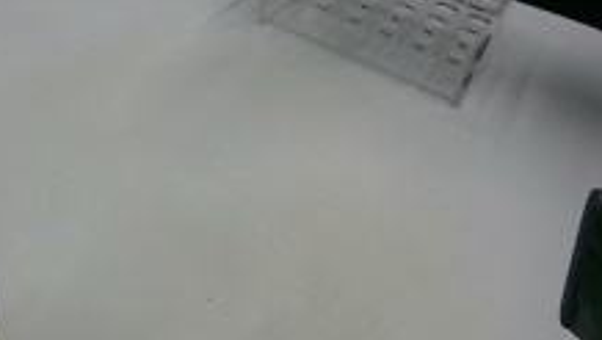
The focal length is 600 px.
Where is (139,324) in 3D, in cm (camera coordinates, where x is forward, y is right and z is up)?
(24.5, -6.8, -6.5)

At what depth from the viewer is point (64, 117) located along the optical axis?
12.96 inches

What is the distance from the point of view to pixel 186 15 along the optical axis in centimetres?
43.5

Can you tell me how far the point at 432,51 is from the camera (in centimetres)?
45.3

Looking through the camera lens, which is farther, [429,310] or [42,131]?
[42,131]

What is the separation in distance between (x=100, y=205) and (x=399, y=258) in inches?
5.93

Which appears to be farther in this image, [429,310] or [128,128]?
[128,128]

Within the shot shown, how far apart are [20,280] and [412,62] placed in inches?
12.01

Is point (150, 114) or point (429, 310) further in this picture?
point (150, 114)

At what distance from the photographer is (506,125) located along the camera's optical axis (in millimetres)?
411

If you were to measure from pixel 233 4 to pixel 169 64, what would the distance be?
100 millimetres

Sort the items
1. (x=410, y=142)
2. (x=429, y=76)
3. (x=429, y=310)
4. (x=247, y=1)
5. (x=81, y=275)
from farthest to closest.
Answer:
1. (x=247, y=1)
2. (x=429, y=76)
3. (x=410, y=142)
4. (x=429, y=310)
5. (x=81, y=275)

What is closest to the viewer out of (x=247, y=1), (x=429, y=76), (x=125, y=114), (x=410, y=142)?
(x=125, y=114)

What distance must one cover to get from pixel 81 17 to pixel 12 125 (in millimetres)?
123

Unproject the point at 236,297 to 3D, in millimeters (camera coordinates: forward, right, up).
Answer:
(266, -30, -57)

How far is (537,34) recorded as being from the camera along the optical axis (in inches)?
20.27

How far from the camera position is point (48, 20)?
0.396 meters

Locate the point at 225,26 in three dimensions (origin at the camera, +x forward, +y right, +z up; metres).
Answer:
(0.434, -0.056, 0.104)

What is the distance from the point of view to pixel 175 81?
0.375 meters

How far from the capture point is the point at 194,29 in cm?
42.4

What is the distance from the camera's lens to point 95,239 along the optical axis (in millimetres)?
272

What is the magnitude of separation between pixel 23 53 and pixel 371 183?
0.756 feet

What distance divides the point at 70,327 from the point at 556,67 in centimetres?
40.2
